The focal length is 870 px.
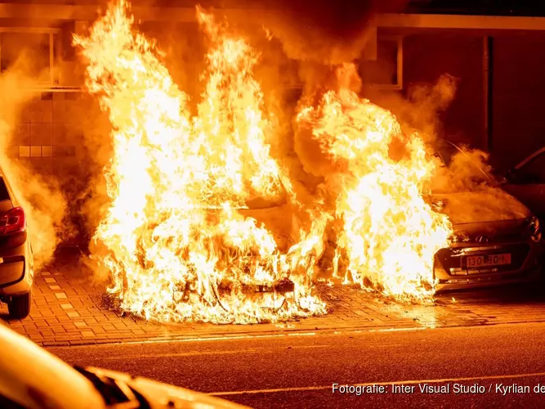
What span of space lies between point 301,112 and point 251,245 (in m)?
5.63

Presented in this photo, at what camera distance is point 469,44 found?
1637 centimetres

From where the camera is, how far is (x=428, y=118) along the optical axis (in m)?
16.3

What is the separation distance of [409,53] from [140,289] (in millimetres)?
9435

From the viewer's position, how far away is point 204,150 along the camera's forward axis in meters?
9.82

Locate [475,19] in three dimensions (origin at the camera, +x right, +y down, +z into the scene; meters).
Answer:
(3.52, -3.21, 15.04)

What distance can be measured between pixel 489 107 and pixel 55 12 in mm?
8040

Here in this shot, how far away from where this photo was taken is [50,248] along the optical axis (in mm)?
13227

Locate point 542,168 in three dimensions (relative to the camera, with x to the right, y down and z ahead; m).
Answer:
(3.53, -0.48, 11.37)

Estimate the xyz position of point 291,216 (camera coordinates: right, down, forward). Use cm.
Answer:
(19, 12, 865)

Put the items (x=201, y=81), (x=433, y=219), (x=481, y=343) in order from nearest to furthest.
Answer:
1. (x=481, y=343)
2. (x=433, y=219)
3. (x=201, y=81)

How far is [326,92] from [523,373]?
5.77m

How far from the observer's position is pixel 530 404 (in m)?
5.50

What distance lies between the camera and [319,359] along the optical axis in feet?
22.0

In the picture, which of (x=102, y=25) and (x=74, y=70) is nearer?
(x=102, y=25)

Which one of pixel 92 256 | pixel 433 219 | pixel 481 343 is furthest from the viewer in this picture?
pixel 92 256

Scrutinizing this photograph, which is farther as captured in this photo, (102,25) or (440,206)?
(102,25)

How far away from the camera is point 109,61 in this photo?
1133cm

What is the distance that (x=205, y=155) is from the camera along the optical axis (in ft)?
31.9

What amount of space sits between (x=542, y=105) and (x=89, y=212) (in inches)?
347

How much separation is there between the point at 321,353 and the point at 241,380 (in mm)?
1039

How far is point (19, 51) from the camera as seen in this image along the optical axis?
14.9m
